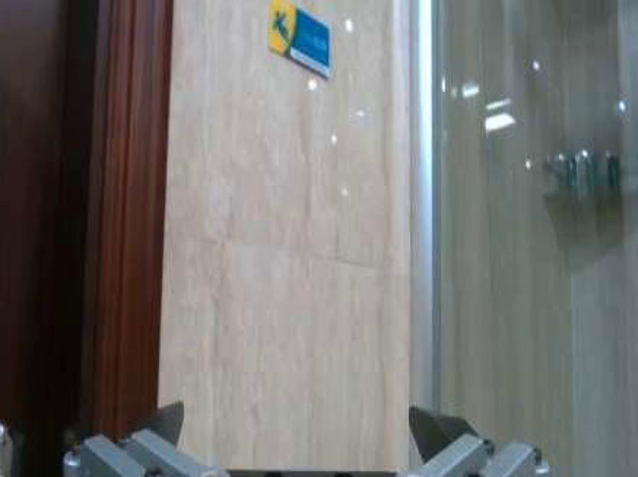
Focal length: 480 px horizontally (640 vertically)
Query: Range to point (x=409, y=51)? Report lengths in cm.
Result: ~90.0 centimetres.
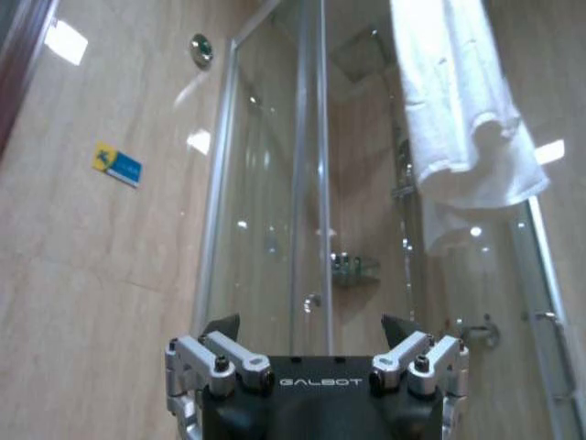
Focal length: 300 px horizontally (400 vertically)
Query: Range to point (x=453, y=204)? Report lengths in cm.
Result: ~64.6 centimetres.
